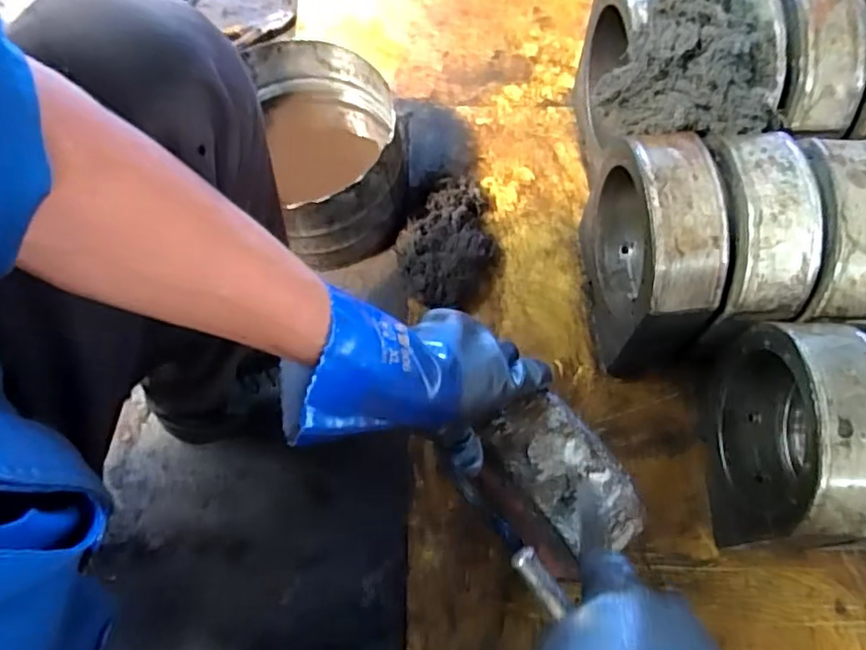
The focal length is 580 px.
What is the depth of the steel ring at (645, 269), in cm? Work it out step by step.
Endpoints: (644, 137), (664, 362)
True span: about 27.2 cm
Span in pixels = sqrt((664 - 644)^2 + (362 - 137)^2) = 226 px
Distance from the camera = focal length * true span / span in pixels = 580 * 27.2 / 226 = 69.8 cm
